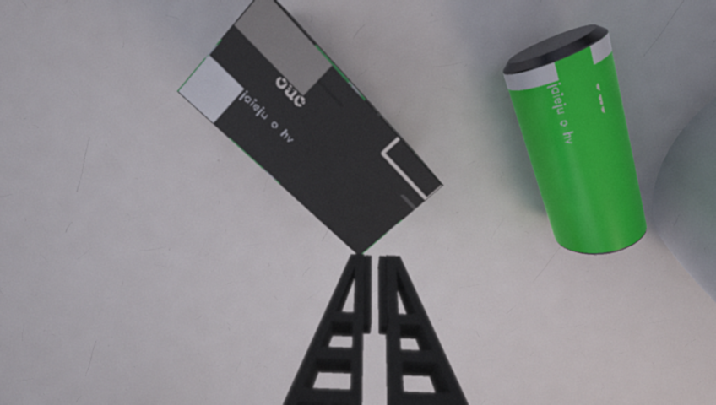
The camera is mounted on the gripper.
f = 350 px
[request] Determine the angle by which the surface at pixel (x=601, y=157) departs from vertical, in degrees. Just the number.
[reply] 86
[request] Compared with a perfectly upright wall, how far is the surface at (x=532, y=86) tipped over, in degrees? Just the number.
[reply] 35
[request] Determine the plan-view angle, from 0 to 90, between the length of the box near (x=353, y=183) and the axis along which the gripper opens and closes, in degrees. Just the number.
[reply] 45
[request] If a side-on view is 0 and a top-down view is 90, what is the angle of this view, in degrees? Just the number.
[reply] 69
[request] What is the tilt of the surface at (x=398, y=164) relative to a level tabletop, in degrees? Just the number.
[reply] 0
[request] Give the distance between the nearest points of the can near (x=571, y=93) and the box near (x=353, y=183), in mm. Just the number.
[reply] 63
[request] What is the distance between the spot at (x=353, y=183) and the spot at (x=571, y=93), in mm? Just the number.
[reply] 124
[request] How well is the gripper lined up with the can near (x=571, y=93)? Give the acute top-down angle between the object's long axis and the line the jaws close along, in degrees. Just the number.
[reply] 62
